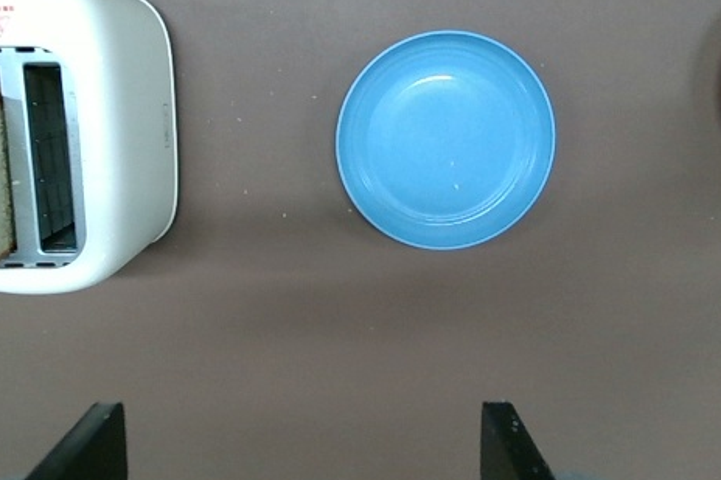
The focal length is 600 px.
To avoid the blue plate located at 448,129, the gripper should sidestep left.
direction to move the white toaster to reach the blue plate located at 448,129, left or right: right
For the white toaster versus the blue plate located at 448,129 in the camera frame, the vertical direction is up.
